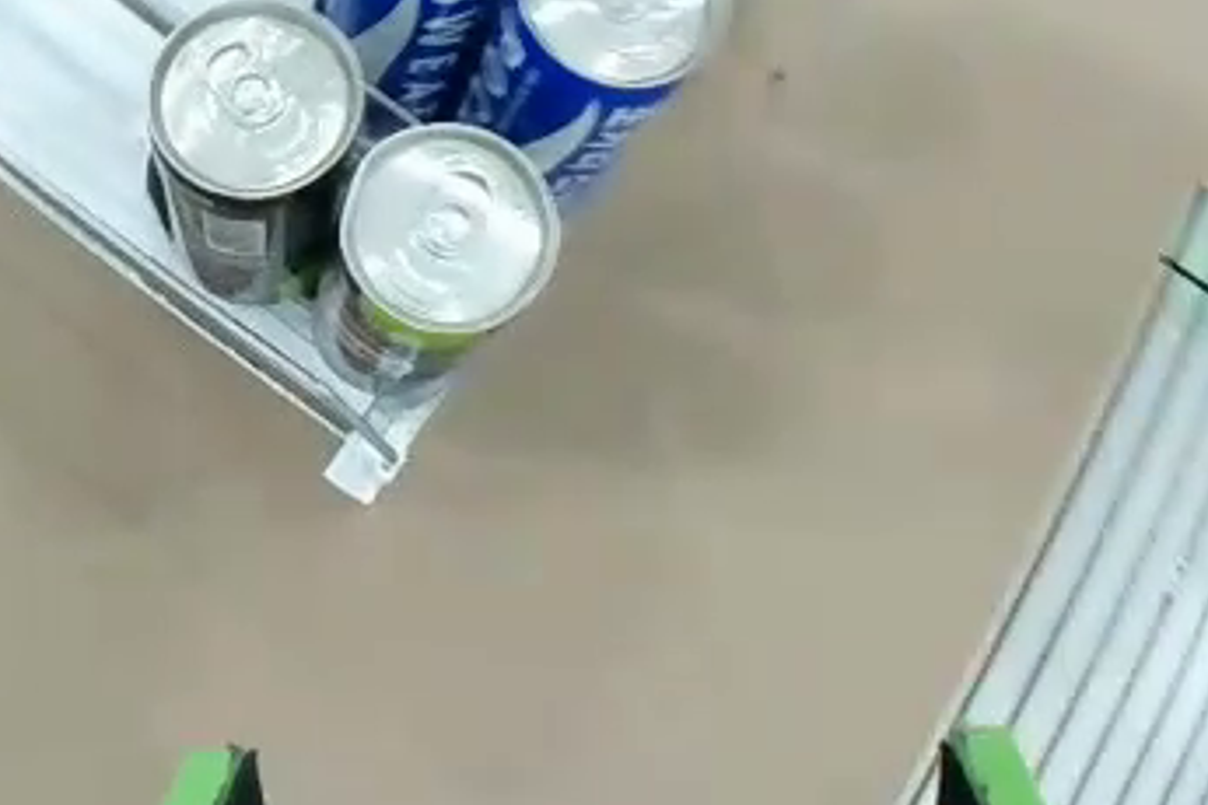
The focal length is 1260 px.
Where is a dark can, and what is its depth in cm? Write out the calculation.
Pixel: (253, 99)
Opposite edges: (155, 150), (344, 150)
Apparent size = 344 − 155 = 189 px
Physical size ≈ 4.5 cm
Distance from the camera = focal length × physical size / apparent size = 1260 × 4.5 / 189 = 30.0 cm
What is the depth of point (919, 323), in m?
0.472
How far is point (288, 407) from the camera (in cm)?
40.2
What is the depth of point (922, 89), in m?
0.489
